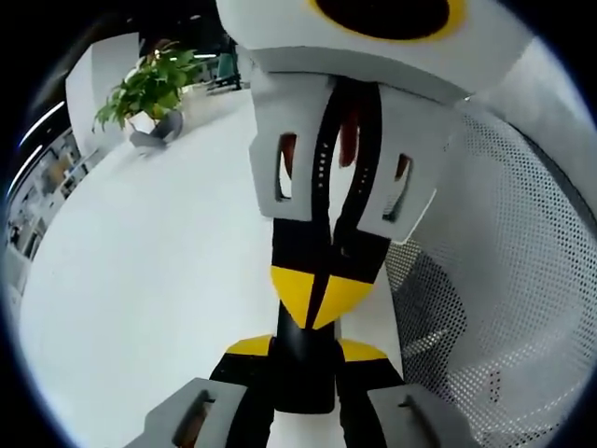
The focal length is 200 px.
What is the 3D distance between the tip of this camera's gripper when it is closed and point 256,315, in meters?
0.039

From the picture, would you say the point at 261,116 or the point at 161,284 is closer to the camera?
the point at 261,116

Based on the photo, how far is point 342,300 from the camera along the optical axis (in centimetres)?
9.1

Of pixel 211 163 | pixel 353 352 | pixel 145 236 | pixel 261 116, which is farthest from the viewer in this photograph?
pixel 211 163

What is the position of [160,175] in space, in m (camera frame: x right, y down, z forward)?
(-0.272, -0.117, 0.276)

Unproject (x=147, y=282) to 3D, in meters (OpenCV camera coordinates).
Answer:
(-0.162, 0.043, 0.147)

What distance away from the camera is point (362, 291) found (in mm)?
88

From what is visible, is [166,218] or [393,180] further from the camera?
[166,218]

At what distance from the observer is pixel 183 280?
15.3 cm

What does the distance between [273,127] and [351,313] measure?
0.425ft

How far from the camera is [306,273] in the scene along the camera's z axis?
8.6cm

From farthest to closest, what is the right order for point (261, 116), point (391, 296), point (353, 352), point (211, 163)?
point (211, 163) > point (391, 296) > point (353, 352) > point (261, 116)

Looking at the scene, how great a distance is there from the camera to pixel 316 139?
0.200 ft

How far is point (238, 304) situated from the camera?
142mm

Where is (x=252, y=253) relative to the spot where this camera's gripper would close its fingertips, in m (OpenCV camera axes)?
(-0.048, -0.038, 0.049)

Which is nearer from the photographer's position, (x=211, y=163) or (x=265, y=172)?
(x=265, y=172)

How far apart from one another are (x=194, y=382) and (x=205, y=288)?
11.2 cm

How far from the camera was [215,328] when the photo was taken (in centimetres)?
12.8

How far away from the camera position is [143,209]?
0.715ft

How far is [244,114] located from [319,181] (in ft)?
1.901

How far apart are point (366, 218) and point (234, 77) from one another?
6.108 ft

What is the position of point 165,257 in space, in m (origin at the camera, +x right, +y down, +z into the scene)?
(-0.150, 0.019, 0.168)

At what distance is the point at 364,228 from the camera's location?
75mm

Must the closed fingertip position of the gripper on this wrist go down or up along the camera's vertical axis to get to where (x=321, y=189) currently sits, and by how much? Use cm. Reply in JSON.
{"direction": "up", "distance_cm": 7.0}

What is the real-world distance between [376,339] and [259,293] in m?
0.096

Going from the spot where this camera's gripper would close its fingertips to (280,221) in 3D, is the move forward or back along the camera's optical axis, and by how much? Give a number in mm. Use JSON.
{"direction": "back", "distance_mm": 45}
